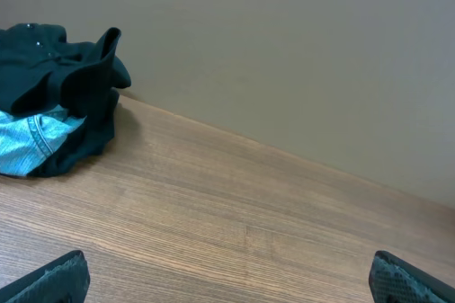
**Question:** What is the full left/right, up/down, forward/back move of the jaws toward the black garment near (22, 72)? Use centimetres. Just the number. Count left and down and forward as positive.
**Answer:** [+23.9, -2.0, +26.9]

**Question:** In this image, is the pale grey-blue garment near (6, 143) less than 40 cm from the tips of the fingers? Yes or no?
**Answer:** yes

